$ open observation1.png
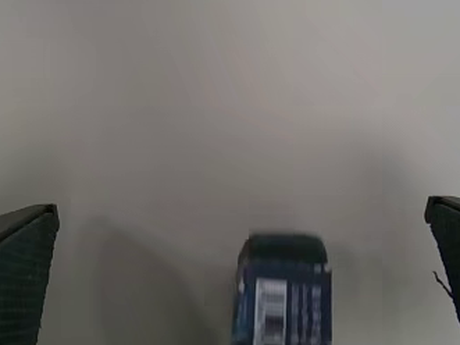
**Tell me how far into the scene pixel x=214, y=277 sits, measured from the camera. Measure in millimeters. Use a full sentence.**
The scene depth at pixel x=214, y=277 is 105 millimeters.

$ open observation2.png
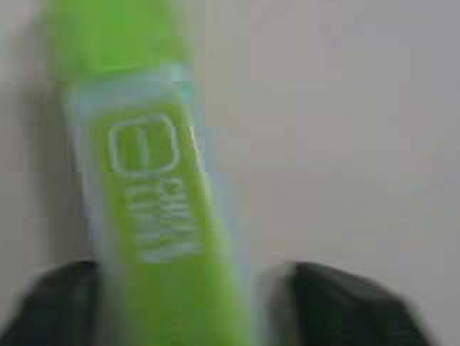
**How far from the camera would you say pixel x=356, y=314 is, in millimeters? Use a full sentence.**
In this image, the depth of pixel x=356, y=314 is roughly 79 millimeters.

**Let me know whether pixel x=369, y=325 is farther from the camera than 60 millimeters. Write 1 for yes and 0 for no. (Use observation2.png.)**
1

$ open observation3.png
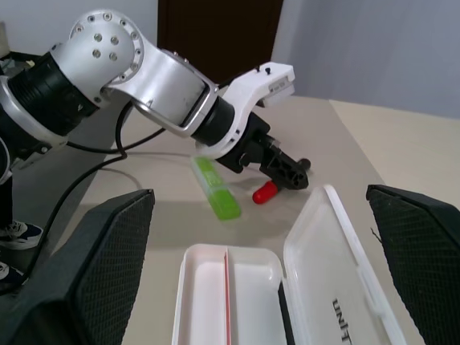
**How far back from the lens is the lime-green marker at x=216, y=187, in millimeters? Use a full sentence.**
The lime-green marker at x=216, y=187 sits 388 millimeters from the camera.

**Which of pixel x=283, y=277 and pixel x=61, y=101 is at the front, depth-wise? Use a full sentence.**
Weighing pixel x=283, y=277 against pixel x=61, y=101 for camera distance, the nearer is pixel x=61, y=101.

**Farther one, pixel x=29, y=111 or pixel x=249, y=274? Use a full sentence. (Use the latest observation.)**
Ranking pixel x=29, y=111 and pixel x=249, y=274 by depth, the farther comes out as pixel x=249, y=274.

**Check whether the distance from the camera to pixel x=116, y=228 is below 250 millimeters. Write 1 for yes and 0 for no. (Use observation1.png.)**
1

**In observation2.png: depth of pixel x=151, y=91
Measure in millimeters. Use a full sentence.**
The z-distance from the camera to pixel x=151, y=91 is 100 millimeters.

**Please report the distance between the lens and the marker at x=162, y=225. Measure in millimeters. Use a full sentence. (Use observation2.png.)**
In camera coordinates, the marker at x=162, y=225 has a depth of 91 millimeters.

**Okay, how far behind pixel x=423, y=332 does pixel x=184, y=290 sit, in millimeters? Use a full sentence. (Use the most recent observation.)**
The distance from the camera to pixel x=184, y=290 minus the distance to pixel x=423, y=332 comes out to 200 millimeters.

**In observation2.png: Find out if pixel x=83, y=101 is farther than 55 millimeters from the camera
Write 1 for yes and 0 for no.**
1

